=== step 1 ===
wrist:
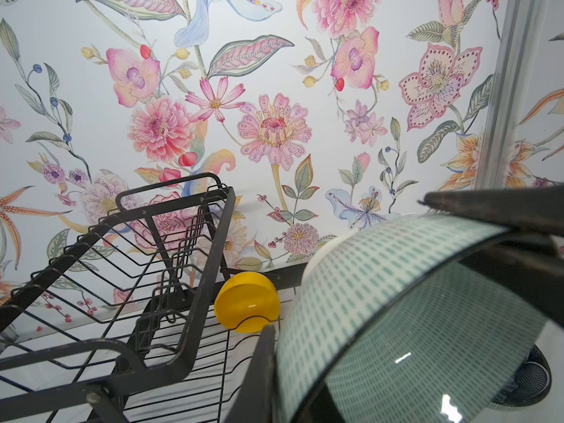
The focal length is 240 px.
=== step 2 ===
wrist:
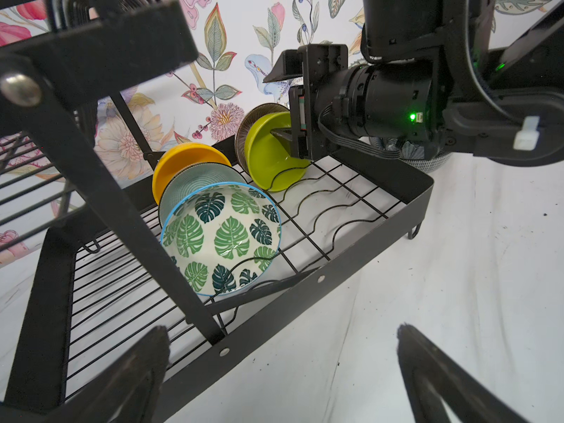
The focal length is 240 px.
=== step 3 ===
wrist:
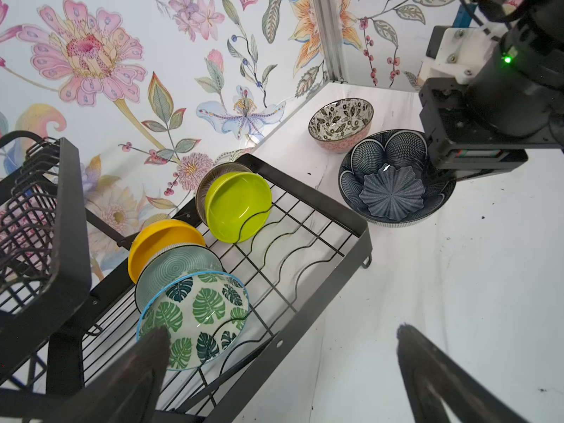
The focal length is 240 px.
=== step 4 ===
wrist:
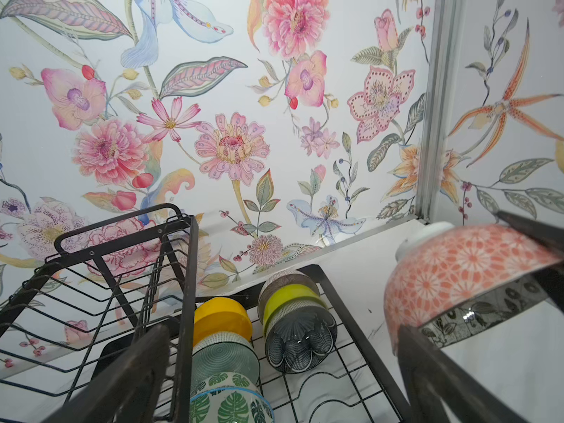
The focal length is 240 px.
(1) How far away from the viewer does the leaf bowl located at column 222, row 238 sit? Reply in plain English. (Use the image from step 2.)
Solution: That's 11.4 in.
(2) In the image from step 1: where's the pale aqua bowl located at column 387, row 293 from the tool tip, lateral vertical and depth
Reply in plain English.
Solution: The move is 1.0 in right, 1.7 in up and 0.8 in back.
